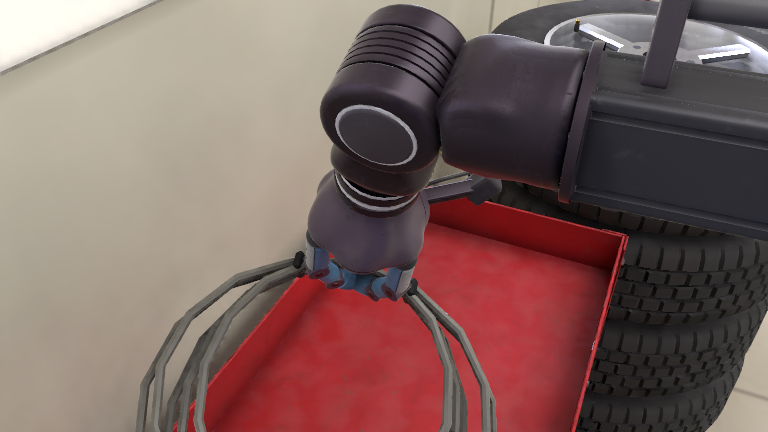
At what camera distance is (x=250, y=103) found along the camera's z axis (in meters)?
0.777

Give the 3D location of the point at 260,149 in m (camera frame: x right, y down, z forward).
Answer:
(-0.150, -0.081, 0.823)

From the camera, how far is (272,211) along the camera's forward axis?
89.1cm

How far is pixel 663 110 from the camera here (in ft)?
0.991

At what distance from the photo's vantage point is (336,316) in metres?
0.962

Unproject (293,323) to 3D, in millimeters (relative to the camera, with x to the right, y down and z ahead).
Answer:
(-126, 150, 945)

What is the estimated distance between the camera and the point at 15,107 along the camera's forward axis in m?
0.491

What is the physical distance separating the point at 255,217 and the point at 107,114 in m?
0.300

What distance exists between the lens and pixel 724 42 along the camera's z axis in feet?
4.399

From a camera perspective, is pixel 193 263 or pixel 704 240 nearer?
pixel 193 263

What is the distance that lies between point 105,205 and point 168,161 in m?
0.086

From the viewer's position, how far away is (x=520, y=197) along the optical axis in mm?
1223

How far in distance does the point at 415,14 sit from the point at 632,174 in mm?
140

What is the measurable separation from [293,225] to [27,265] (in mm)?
449

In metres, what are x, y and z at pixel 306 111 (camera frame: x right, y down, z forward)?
(-0.104, -0.140, 0.908)

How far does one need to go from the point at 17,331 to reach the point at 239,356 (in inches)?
12.23

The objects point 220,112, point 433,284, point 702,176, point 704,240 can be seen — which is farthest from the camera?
point 704,240

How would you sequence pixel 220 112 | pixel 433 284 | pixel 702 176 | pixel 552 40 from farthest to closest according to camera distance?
1. pixel 552 40
2. pixel 433 284
3. pixel 220 112
4. pixel 702 176

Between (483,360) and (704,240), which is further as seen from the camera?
(704,240)

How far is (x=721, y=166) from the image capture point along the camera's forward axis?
306 millimetres

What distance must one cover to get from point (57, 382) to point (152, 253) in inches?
5.78

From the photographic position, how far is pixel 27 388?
1.873ft
